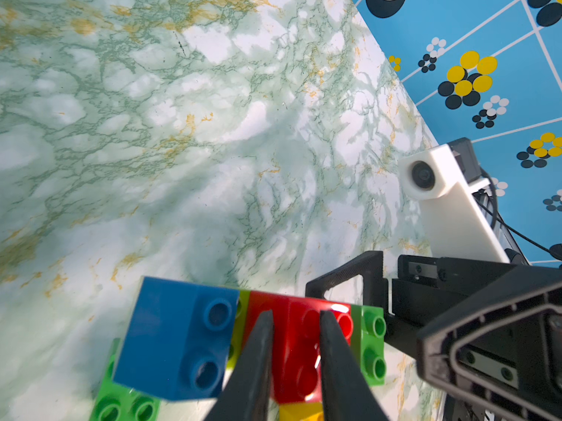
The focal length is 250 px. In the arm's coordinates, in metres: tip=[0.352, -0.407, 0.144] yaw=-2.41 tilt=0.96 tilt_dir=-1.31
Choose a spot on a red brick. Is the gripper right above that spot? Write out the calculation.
Red brick: pixel (298, 338)
Spot straight below the gripper: (290, 325)
Gap right in the image ~ 0.002 m
Gap up in the image ~ -0.004 m
Image right, in the arm's axes = (cos(yaw), sin(yaw)) = (cos(-2.41), sin(-2.41)) = (-0.744, -0.668)
Image up, in the arm's axes = (-sin(yaw), cos(yaw)) = (0.668, -0.744)
Move = gap right * image right + gap up * image up = 0.002 * (-0.744, -0.668) + (-0.004) * (0.668, -0.744) = (-0.004, 0.002) m
Target = tip + move = (0.352, -0.407) + (-0.004, 0.002) = (0.348, -0.405) m
Length of the move = sqrt((-0.004)**2 + 0.002**2) = 0.004 m
Lined up (within 0.02 m)? 0.004 < 0.02, so yes
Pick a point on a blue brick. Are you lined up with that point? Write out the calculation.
Blue brick: pixel (172, 334)
Spot straight below the gripper: (290, 325)
Gap right in the image ~ -0.040 m
Gap up in the image ~ -0.001 m
Image right, in the arm's axes = (cos(yaw), sin(yaw)) = (cos(-2.41), sin(-2.41)) = (-0.744, -0.668)
Image up, in the arm's axes = (-sin(yaw), cos(yaw)) = (0.668, -0.744)
Move = gap right * image right + gap up * image up = -0.040 * (-0.744, -0.668) + (-0.001) * (0.668, -0.744) = (0.029, 0.027) m
Target = tip + move = (0.352, -0.407) + (0.029, 0.027) = (0.381, -0.380) m
Length of the move = sqrt(0.029**2 + 0.027**2) = 0.040 m
Lined up (within 0.02 m)? 0.040 >= 0.02, so no
